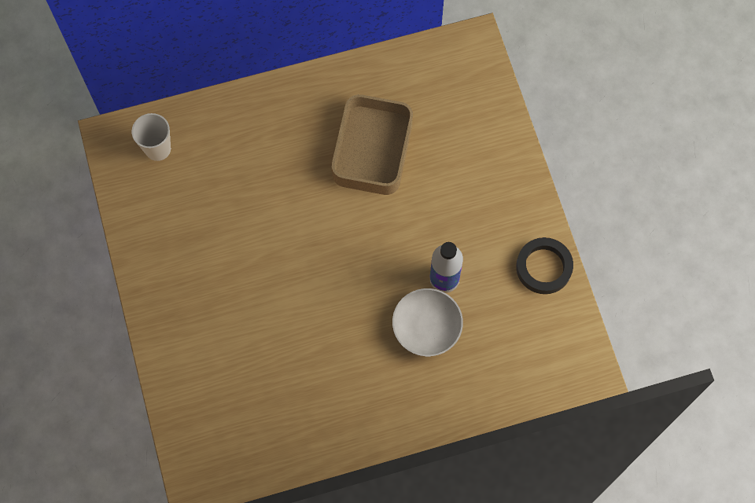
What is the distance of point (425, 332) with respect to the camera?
2605 millimetres

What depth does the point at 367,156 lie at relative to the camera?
2727 mm

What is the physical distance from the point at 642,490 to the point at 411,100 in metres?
1.182

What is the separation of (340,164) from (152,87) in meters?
0.861

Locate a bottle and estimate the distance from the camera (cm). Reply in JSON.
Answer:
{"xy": [446, 267], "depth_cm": 250.8}

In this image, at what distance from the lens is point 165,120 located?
8.718 ft

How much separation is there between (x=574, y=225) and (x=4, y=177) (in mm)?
1508

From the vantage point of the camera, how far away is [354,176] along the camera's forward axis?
271.3 centimetres

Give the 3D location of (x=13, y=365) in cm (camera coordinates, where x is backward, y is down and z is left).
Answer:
(-338.9, 28.9, 91.8)

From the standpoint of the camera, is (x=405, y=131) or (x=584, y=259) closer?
(x=405, y=131)

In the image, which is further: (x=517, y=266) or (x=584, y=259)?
(x=584, y=259)

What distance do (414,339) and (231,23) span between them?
1.025 meters

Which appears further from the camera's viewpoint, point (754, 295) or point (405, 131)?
point (754, 295)

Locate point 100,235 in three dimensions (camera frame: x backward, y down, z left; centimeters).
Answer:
(-350.3, -4.2, 72.3)

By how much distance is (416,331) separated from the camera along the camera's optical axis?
260.6 cm

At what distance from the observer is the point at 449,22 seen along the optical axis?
12.148 feet

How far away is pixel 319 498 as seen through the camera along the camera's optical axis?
204.3cm

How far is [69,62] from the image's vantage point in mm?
3666
